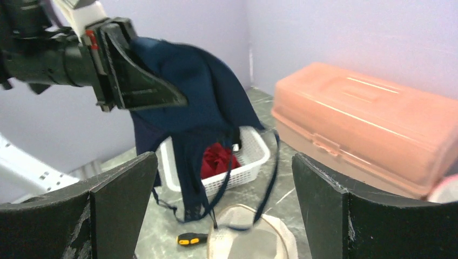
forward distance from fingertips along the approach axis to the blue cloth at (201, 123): 11.4 cm
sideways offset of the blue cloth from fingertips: Left by 3.5 cm
